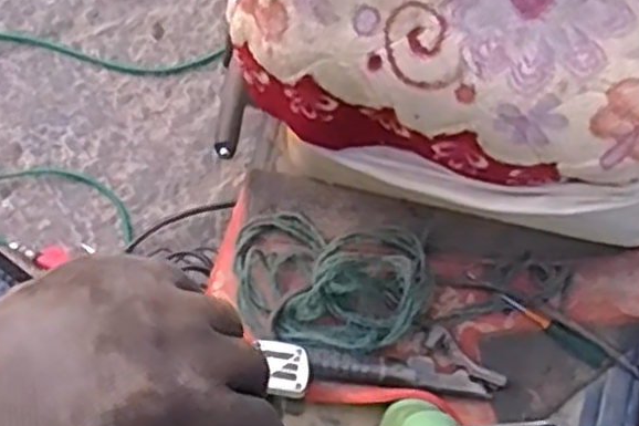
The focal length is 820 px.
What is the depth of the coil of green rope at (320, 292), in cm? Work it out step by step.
Edge pixels: (232, 266), (429, 299)
True size ≈ 25.8 cm
Size in the image = √((429 - 232)² + (299 - 266)²) = 200 px
Distance = focal length × true size / size in the image = 820 × 25.8 / 200 = 105.8 cm
